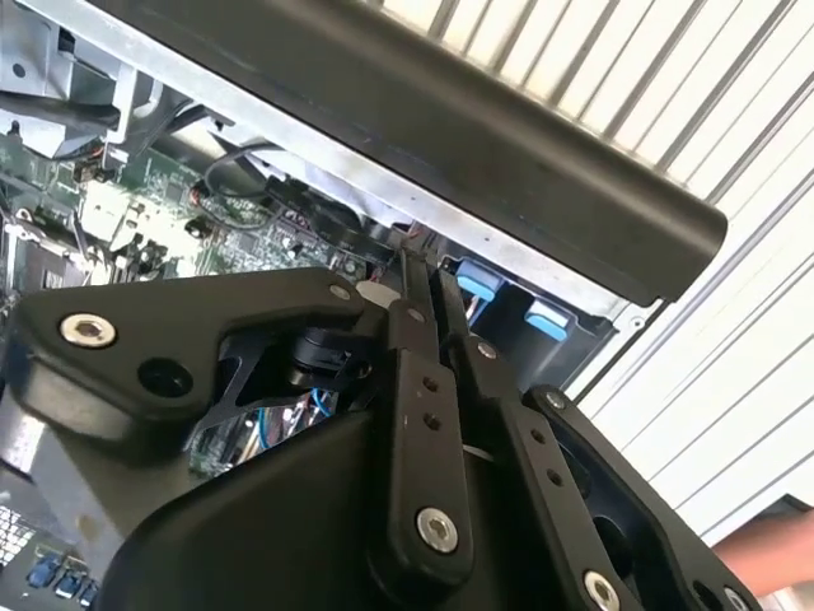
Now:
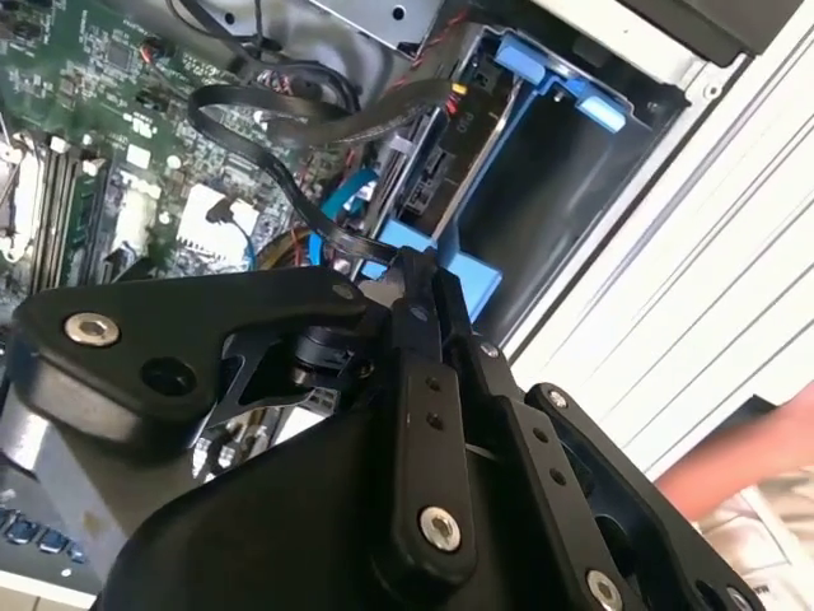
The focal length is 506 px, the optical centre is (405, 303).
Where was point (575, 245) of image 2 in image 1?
hidden
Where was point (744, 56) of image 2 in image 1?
[661, 301]
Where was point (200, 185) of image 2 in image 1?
hidden
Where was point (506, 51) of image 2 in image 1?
[464, 276]
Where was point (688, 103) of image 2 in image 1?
[617, 331]
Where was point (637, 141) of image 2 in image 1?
[585, 339]
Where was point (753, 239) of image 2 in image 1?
[755, 364]
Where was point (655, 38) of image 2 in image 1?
[582, 283]
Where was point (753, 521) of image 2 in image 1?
out of view
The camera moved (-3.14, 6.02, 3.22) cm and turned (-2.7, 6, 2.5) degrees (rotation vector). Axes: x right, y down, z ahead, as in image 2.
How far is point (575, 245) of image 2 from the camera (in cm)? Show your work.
Same point in image 1: hidden, so can't triangulate
Depth by eye ~ 18.9 cm
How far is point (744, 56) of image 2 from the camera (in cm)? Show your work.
Same point in image 1: (661, 301)
Lens distortion: small
With the camera's turn undone = (661, 301) rotated by (2.7, -6, -2.5) degrees = (597, 268)
Disparity in y = 268 - 56 = 212 px
Pixels from centre = 268 - 303 = -35 px
Depth = (focal length * move down - pixels from centre * move ahead) / disparity = (506 * 6.02 - (-35) * 3.22) / 212 = (3046.12 - (-112.7)) / 212 = 3158.82 / 212 = 14.9 cm
